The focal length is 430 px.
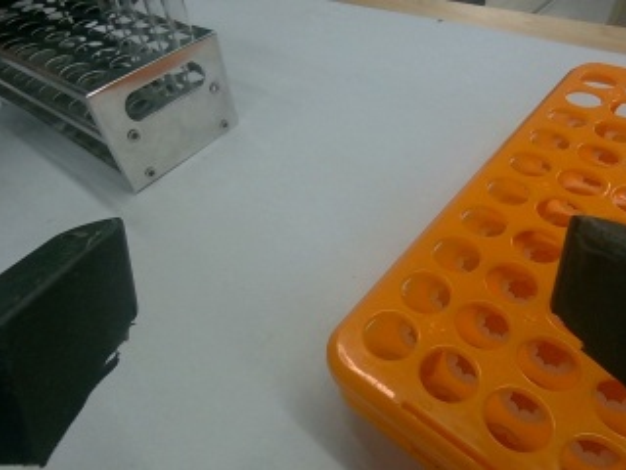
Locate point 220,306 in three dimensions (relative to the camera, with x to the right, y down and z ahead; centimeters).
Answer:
(-4.9, 3.7, 22.3)

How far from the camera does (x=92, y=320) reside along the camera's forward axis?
0.225 feet

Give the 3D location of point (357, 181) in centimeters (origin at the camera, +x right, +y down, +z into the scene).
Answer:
(2.9, -3.5, 27.7)

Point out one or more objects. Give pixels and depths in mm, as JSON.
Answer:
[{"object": "orange rack", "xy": [507, 294], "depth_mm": 156}, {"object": "metal rack", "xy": [134, 108], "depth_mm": 275}]

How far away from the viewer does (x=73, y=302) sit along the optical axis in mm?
64

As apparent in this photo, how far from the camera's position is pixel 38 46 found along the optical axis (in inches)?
11.99

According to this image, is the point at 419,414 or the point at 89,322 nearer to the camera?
the point at 89,322

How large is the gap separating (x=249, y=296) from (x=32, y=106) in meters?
0.271

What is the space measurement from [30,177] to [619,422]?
380 mm

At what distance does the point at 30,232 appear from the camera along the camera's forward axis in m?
0.282

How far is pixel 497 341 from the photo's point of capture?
0.143 meters

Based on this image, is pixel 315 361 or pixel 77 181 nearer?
pixel 315 361

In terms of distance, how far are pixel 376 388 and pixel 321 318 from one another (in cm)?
7.7

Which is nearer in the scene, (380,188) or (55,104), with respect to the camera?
(380,188)

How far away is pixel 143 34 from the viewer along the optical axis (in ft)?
0.977

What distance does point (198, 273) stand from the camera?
24.0cm

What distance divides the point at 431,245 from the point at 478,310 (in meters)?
0.032

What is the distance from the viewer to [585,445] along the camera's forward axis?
11.9 cm
